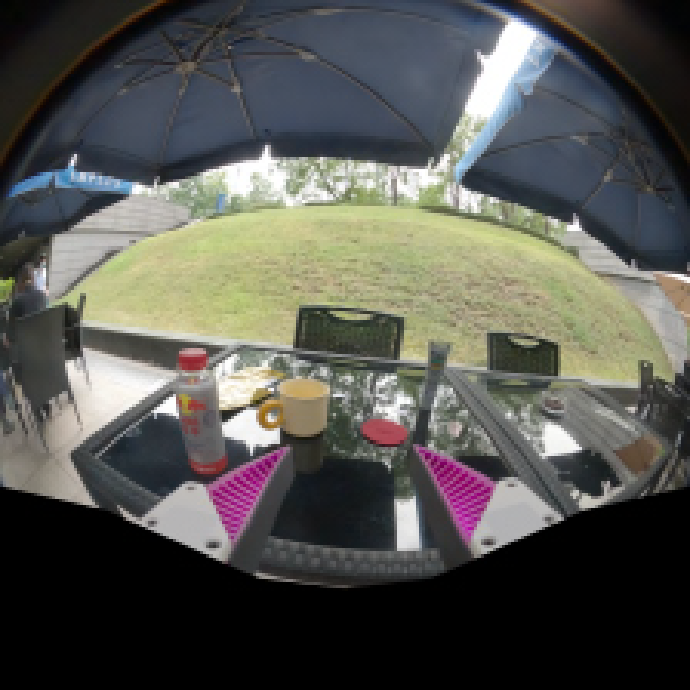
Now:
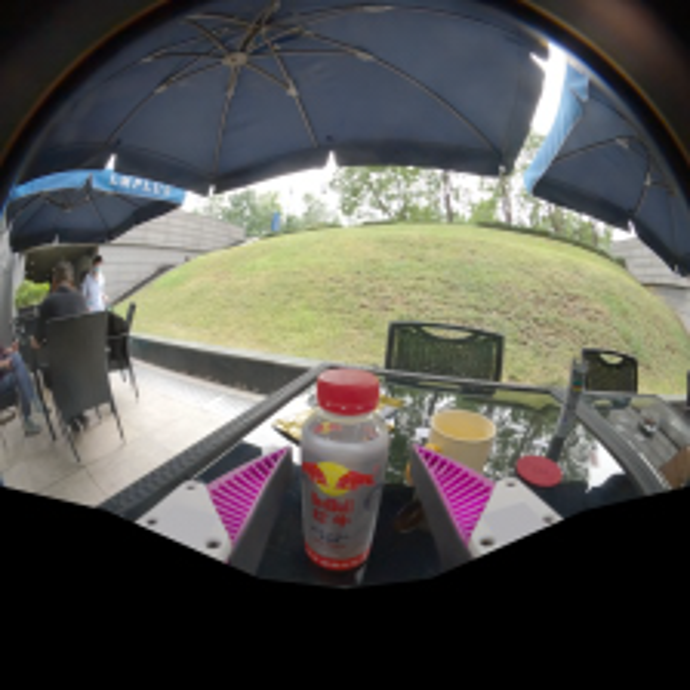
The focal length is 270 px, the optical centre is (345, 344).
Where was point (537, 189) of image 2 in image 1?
[466, 180]
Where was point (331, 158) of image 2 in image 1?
[266, 151]
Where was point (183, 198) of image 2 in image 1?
[130, 189]
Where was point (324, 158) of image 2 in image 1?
[260, 151]
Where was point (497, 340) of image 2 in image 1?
[398, 322]
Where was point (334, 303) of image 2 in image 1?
[268, 285]
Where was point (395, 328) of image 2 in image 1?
[303, 311]
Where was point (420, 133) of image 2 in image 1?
[352, 128]
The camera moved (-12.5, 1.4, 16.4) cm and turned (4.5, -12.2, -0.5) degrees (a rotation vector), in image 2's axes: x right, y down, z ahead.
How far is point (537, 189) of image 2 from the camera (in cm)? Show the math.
Same point in image 1: (466, 180)
Lens distortion: too large to triangulate
Estimated depth: about 129.7 cm
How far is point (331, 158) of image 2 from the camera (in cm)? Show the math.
Same point in image 1: (266, 151)
Lens distortion: too large to triangulate
Estimated depth: about 164.0 cm
